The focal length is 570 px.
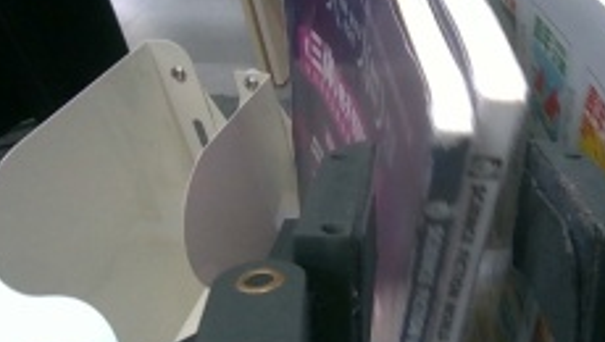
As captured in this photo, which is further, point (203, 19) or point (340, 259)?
point (203, 19)

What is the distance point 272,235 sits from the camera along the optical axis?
33.8 centimetres

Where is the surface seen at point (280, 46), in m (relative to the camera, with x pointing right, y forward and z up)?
(-0.063, 1.788, 0.386)

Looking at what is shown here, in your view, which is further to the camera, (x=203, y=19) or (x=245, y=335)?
(x=203, y=19)

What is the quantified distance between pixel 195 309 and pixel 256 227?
0.373 ft

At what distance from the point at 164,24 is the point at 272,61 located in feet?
2.39

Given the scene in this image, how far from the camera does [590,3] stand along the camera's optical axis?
0.325 feet

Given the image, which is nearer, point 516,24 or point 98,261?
point 516,24

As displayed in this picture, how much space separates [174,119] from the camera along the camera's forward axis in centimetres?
36.2

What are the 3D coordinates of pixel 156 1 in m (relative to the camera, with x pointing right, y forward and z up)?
(-0.601, 2.514, 0.718)

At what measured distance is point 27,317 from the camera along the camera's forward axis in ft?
1.42

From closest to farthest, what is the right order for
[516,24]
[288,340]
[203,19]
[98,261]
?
[288,340] → [516,24] → [98,261] → [203,19]

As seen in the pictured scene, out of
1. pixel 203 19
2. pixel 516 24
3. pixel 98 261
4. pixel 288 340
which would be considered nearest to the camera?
pixel 288 340

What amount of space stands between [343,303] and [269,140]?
24.5 centimetres

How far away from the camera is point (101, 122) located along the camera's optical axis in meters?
0.31

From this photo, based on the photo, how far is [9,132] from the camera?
64.47 inches

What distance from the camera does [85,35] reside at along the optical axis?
4.796ft

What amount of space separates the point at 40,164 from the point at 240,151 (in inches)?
3.45

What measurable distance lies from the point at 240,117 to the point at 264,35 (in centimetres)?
149.9

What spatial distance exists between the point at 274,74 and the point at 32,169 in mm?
1588

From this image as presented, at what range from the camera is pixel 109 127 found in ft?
1.04

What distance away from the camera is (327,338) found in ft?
0.26

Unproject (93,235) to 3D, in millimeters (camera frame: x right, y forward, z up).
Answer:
(-105, 316, -33)
